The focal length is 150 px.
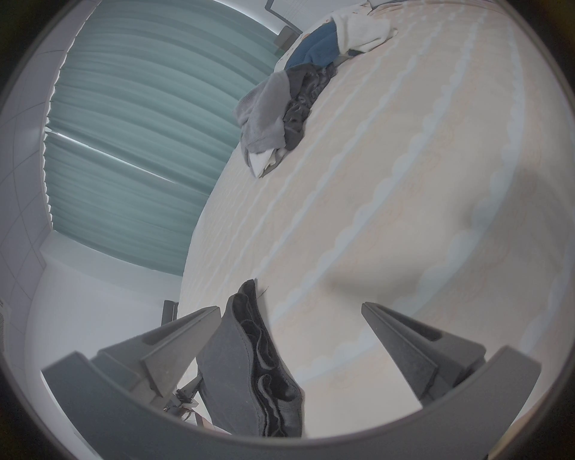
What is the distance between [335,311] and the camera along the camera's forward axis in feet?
0.39

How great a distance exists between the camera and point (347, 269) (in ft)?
0.41

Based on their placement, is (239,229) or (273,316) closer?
(273,316)

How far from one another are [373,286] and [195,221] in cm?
203.6

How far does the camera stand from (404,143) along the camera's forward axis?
111 mm

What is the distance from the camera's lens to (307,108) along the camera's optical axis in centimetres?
28.2

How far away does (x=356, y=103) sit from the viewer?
0.18 metres

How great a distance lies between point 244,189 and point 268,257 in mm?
279

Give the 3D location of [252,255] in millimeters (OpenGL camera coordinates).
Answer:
(-60, -44, -266)

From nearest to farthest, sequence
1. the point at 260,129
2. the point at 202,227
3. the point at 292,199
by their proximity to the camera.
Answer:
1. the point at 292,199
2. the point at 260,129
3. the point at 202,227

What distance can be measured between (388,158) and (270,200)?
0.20 metres

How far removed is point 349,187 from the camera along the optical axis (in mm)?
150

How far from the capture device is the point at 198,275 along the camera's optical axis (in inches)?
23.54

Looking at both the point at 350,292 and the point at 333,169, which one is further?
the point at 333,169

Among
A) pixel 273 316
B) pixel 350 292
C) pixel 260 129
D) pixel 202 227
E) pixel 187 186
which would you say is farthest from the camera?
pixel 187 186

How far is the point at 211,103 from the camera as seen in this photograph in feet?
3.37

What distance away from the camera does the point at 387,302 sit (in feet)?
0.30

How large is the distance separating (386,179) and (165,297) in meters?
2.84

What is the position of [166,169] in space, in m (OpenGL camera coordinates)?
(-1.216, 0.609, -1.255)

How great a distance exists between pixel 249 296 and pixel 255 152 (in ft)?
0.88

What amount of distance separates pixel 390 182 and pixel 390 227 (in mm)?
41

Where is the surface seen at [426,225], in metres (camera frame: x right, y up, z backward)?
(0.097, 0.003, -0.086)

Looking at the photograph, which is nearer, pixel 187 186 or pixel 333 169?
pixel 333 169
